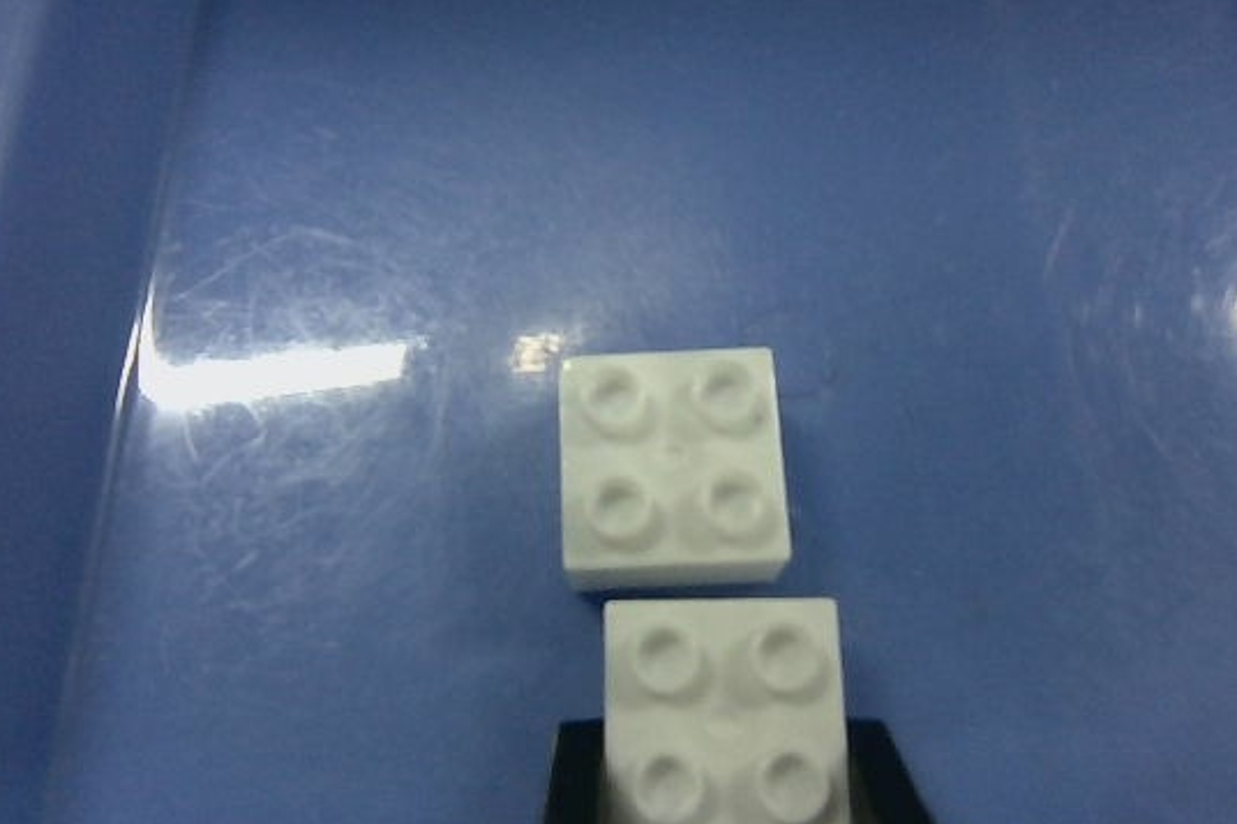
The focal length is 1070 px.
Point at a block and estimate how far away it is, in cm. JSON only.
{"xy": [725, 725], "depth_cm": 14.4}
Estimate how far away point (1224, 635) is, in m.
0.164
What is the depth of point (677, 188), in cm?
18.9
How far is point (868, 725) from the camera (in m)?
0.155
